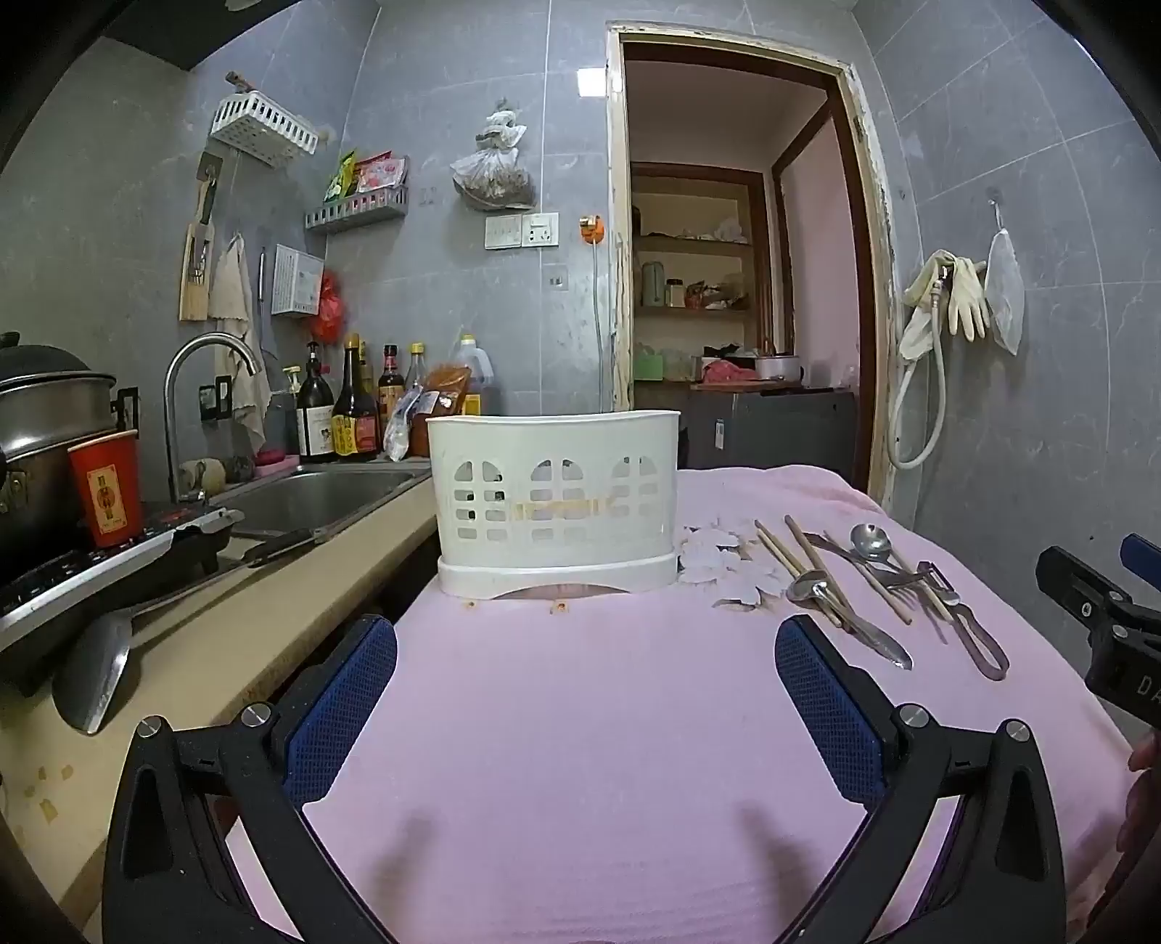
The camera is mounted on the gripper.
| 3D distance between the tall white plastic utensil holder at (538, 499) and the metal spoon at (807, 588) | 21.1 centimetres |
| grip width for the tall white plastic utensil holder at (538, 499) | 11.6 centimetres |
